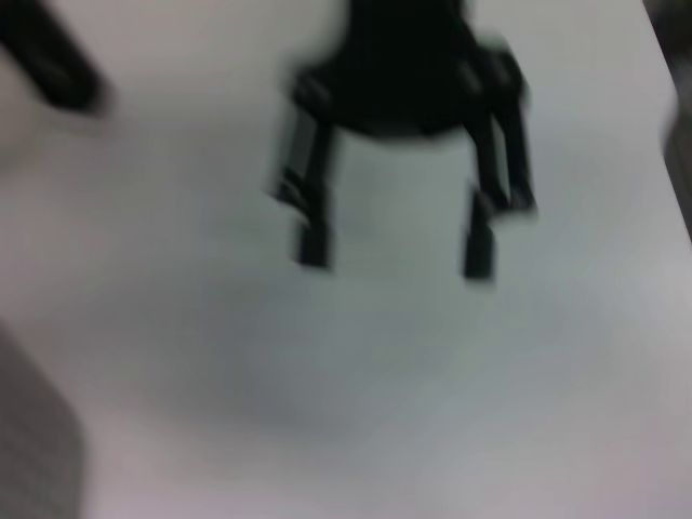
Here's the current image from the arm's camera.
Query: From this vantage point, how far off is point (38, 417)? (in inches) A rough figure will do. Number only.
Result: 10
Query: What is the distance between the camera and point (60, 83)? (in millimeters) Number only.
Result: 378
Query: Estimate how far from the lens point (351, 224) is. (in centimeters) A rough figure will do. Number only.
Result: 38
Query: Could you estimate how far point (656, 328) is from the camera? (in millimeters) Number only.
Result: 348
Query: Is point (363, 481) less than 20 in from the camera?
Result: Yes
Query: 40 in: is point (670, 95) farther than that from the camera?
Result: No
